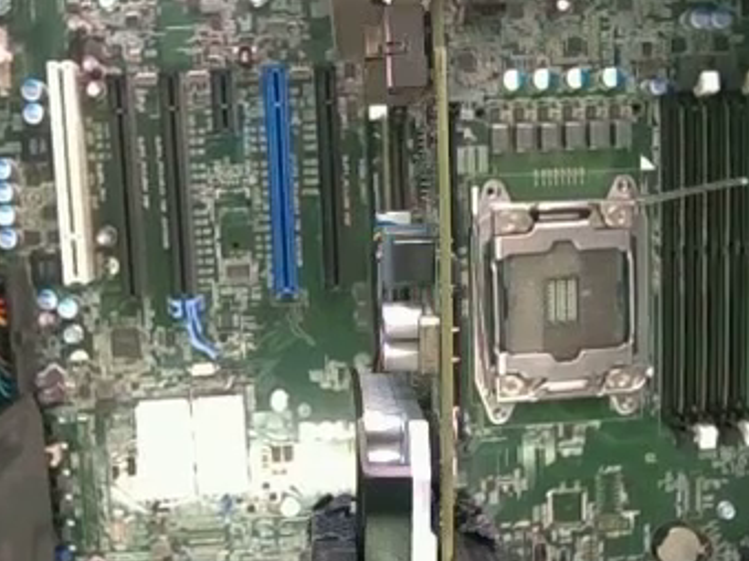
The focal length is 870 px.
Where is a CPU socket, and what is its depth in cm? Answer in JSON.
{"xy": [560, 263], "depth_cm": 36.5}
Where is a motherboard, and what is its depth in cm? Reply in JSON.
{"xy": [206, 195], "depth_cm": 35.3}
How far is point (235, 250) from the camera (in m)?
0.36
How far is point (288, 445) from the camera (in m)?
0.37
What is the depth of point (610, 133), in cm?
36.2
